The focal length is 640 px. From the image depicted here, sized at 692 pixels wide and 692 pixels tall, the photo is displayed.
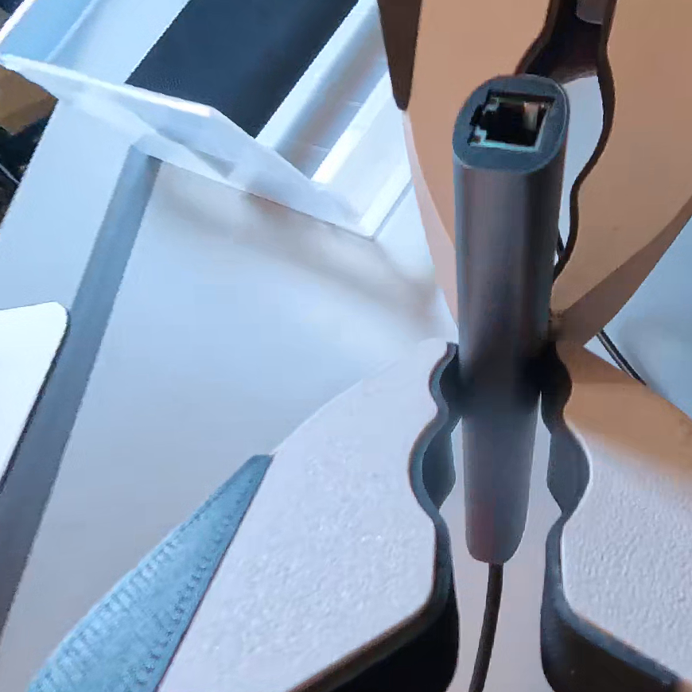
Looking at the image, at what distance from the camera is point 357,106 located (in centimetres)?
40.8

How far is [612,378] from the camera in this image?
0.104 m

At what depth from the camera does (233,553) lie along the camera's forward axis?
0.083m

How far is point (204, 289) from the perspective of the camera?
417 millimetres

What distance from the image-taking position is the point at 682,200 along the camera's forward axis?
0.120 m

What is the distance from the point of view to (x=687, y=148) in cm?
11.8

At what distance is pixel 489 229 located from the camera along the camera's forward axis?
92 mm
